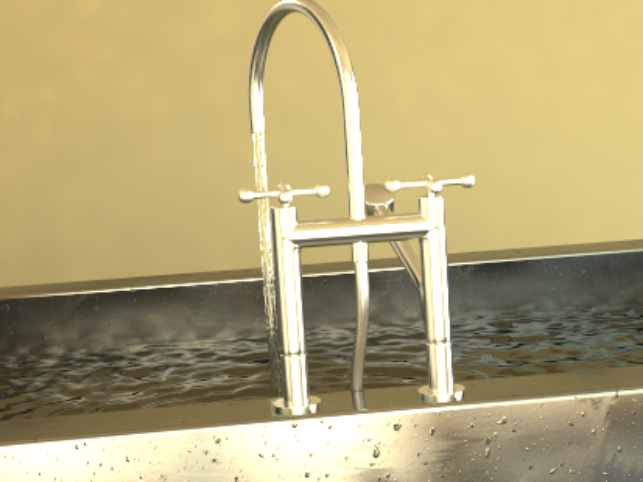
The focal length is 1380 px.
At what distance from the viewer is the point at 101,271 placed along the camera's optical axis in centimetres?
486

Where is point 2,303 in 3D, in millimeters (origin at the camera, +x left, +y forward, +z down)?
(553, 2459, 109)

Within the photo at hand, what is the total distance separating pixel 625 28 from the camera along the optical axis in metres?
4.84

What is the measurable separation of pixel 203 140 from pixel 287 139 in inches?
11.4

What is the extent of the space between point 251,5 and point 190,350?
2.54 m

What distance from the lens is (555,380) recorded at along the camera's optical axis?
158cm

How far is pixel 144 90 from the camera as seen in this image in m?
4.79

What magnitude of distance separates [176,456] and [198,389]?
0.63 m

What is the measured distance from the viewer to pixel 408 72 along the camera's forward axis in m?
4.82

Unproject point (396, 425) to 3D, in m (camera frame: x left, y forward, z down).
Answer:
(-0.08, 1.52, 0.20)

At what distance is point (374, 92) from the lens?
4827 mm

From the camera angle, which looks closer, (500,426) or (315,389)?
(500,426)

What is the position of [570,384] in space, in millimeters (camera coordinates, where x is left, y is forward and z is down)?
(-283, 1559, 164)

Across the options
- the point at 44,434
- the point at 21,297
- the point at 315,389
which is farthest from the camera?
the point at 21,297

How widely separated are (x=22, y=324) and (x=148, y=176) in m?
2.39

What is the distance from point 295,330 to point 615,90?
3563 millimetres

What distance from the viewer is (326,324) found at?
98.1 inches

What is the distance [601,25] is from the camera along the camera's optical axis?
483 cm

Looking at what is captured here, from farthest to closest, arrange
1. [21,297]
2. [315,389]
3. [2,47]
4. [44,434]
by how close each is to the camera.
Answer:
1. [2,47]
2. [21,297]
3. [315,389]
4. [44,434]

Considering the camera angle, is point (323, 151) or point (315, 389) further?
point (323, 151)

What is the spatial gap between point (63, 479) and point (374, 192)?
1.67ft

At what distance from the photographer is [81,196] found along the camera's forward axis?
15.8ft

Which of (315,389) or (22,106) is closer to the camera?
(315,389)
